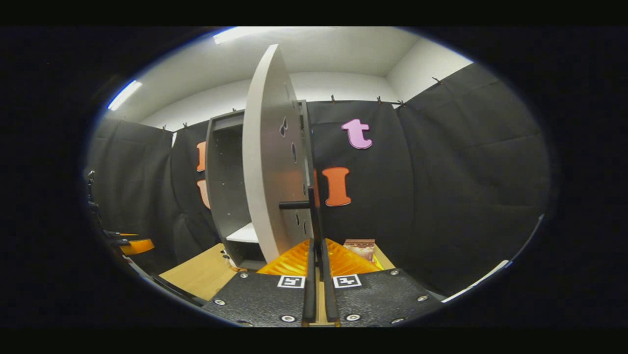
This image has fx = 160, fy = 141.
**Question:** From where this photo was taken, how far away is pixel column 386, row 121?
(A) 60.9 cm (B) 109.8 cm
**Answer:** B

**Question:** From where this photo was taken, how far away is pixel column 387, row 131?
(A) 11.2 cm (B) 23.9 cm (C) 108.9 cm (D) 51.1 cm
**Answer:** C

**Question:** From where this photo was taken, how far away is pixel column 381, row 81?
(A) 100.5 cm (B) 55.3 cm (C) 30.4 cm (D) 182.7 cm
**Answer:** D

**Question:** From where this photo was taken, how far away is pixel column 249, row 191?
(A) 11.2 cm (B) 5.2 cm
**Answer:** A

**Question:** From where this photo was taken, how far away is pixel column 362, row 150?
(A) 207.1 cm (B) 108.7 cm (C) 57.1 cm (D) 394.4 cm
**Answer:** B

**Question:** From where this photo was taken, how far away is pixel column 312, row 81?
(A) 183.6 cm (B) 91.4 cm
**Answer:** A

